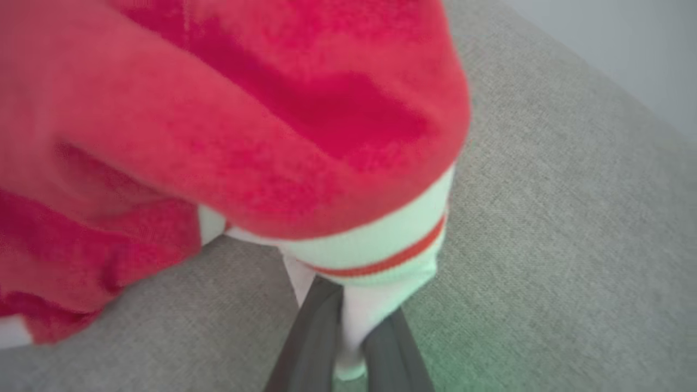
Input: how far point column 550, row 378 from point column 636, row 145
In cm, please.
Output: 16 centimeters
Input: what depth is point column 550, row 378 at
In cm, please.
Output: 10 centimeters
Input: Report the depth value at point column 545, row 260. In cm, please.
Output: 11 centimeters
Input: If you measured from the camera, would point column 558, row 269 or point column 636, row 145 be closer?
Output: point column 558, row 269
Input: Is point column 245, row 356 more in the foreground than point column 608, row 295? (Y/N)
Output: Y
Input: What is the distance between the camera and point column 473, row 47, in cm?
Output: 16 centimeters
